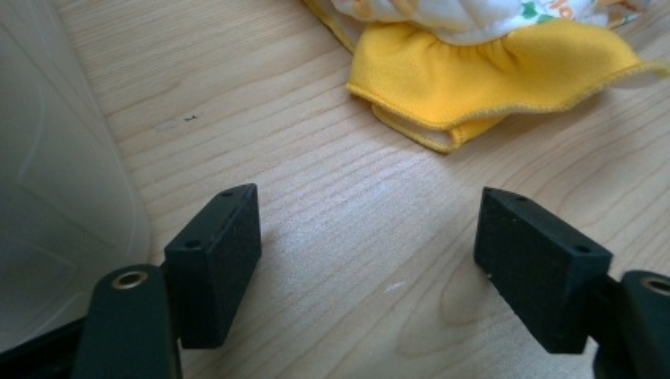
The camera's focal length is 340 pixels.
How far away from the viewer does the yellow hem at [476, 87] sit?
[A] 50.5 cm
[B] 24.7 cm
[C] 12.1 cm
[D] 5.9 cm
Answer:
[C]
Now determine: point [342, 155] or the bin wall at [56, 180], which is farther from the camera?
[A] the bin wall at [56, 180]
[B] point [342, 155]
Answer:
[B]
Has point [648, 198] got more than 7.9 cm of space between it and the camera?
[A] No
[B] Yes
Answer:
[B]
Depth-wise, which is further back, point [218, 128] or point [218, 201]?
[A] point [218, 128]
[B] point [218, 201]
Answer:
[A]
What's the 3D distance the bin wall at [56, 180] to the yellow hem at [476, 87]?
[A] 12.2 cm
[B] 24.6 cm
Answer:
[A]
